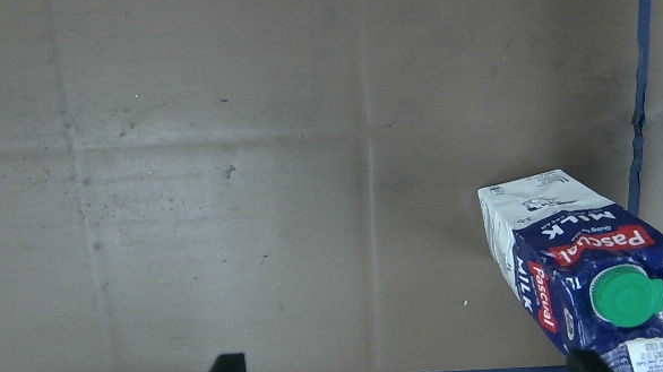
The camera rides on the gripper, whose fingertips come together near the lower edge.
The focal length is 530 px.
**Question:** Is the green cap located at the right of the gripper, in this picture? Reply YES or NO.
**Answer:** YES.

**Question:** 20 cm forward along the gripper axis — would that still leave it short of the green cap? Reply YES or NO.
**Answer:** NO.

